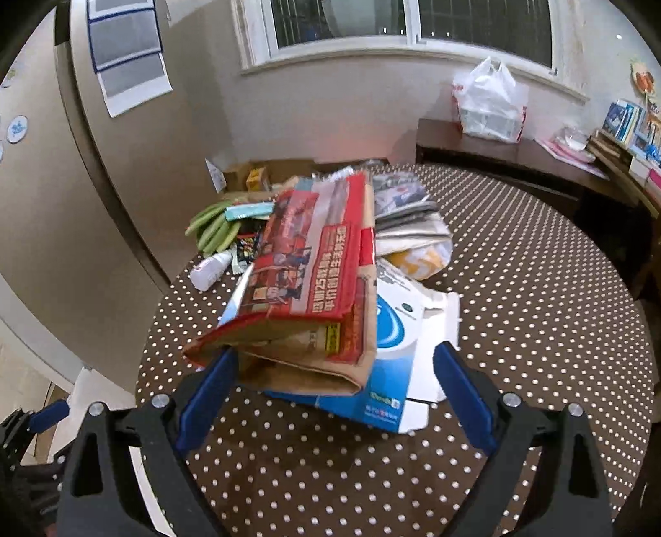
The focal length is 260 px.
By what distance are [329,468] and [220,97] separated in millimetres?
1549

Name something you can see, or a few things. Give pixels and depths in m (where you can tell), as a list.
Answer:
- brown dotted cloth [521,289]: 0.199 m
- folded red paper bag [316,280]
- white bottle [211,268]: 0.240 m
- white plastic bag [491,100]: 0.604 m

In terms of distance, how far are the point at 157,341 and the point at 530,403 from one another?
323 mm

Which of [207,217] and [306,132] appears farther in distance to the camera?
[306,132]

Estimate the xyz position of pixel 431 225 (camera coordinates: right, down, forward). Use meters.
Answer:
(0.081, -0.035, 0.196)

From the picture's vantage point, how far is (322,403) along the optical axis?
0.401 ft

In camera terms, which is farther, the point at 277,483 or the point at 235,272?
the point at 235,272

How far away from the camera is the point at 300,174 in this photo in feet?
4.266

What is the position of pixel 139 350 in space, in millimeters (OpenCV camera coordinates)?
(-723, 304, 743)

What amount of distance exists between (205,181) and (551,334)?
119.8cm

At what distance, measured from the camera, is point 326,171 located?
3.523ft

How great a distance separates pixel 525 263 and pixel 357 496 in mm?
264

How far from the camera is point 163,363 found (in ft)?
0.606

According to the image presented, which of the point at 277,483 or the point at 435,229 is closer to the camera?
the point at 277,483

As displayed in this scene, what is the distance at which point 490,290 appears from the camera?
20.3cm

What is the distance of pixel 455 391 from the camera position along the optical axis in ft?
0.273

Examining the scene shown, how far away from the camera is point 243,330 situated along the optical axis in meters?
0.106

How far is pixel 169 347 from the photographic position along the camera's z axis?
0.646 ft
